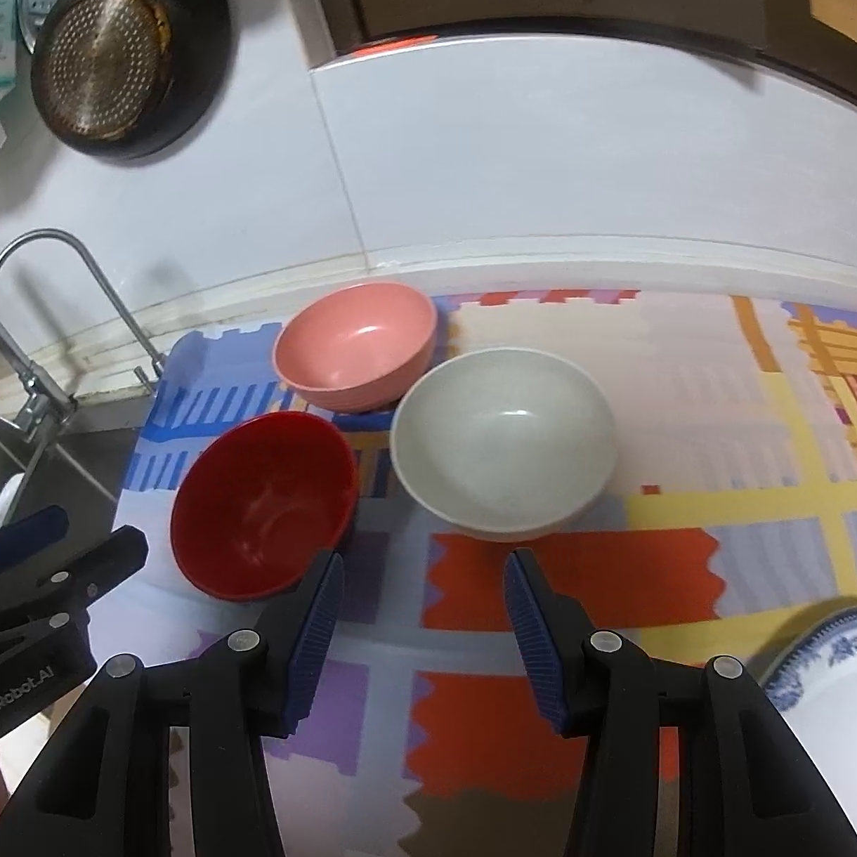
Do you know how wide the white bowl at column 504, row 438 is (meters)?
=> 0.126 m
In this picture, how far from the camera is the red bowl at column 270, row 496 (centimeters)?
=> 27.2 cm
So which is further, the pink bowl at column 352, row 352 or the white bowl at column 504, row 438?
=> the pink bowl
